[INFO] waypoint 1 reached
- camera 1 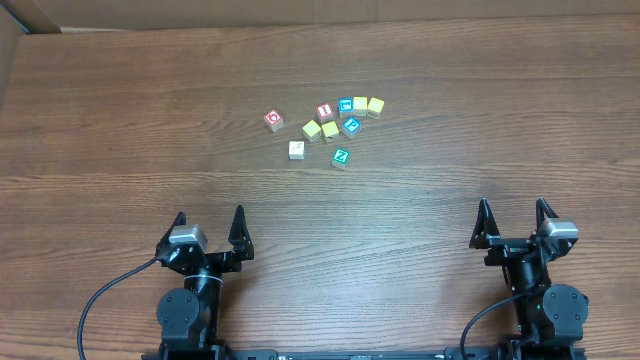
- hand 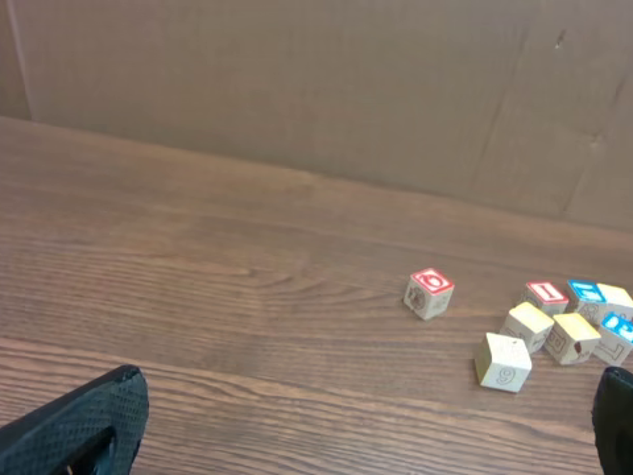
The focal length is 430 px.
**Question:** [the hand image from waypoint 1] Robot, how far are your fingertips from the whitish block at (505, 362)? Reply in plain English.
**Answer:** The fingertips are 9.7 inches from the whitish block at (505, 362).

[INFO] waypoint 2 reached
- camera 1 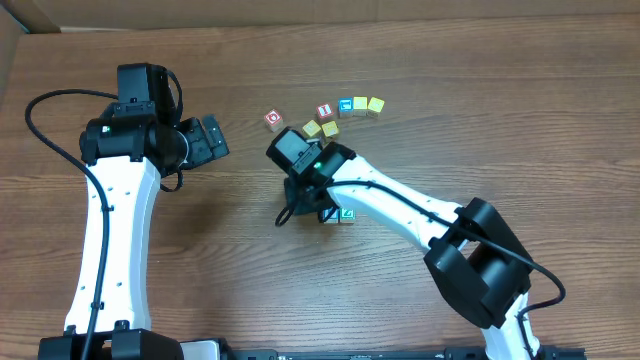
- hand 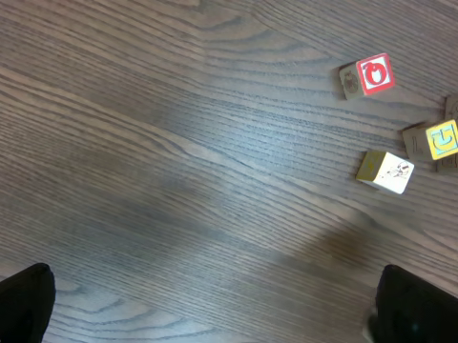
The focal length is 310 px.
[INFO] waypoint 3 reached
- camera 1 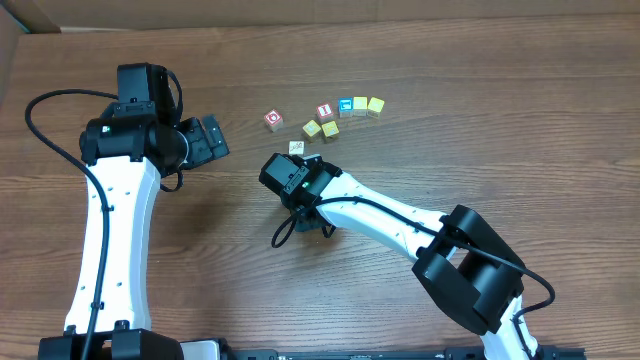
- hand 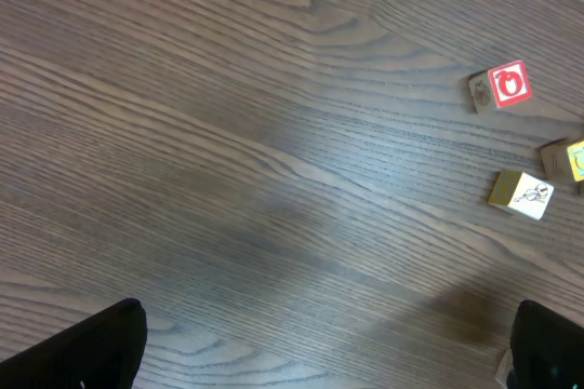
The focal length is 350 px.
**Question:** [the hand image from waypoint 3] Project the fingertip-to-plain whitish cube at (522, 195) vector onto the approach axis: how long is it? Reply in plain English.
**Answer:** 6.9 inches or so.

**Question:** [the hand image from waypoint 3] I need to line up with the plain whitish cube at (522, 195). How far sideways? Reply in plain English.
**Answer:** Just about 6.1 inches to the right.

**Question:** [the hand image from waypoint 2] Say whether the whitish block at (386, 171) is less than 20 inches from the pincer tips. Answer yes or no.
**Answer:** yes

